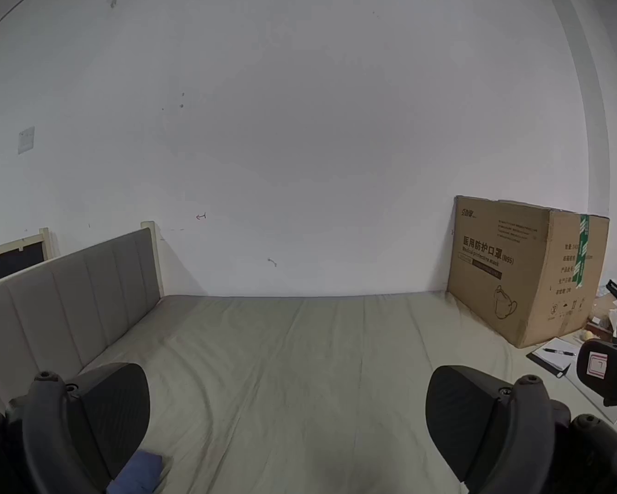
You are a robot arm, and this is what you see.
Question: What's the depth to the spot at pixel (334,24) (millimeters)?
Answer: 972 millimeters

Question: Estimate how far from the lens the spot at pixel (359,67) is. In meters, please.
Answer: 1.032 meters

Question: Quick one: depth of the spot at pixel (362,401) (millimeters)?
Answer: 585 millimeters

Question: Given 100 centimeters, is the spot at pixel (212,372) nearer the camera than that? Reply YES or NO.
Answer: YES

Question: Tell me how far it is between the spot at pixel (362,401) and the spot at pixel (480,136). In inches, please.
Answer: 52.7 inches

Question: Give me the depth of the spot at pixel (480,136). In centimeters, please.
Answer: 111.5 centimeters

